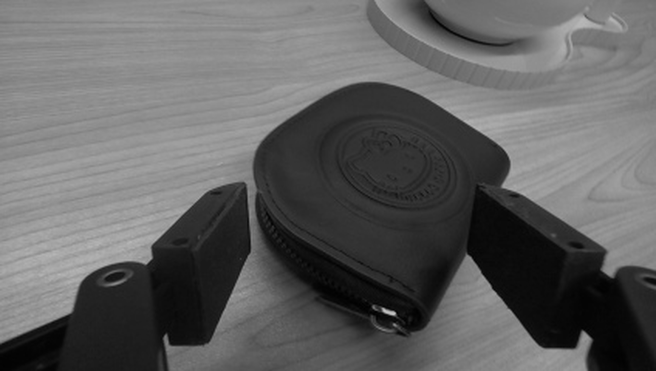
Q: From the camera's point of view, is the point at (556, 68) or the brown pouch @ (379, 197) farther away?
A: point at (556, 68)
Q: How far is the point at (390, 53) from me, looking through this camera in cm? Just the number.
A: 24
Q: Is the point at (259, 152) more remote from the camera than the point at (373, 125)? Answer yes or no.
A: No
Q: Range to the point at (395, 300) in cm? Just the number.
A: 10
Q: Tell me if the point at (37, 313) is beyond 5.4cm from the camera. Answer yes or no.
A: Yes
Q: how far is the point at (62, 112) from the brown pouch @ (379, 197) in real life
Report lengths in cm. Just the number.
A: 16
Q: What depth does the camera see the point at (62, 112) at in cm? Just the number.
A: 16
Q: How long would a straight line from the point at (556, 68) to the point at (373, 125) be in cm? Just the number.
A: 19
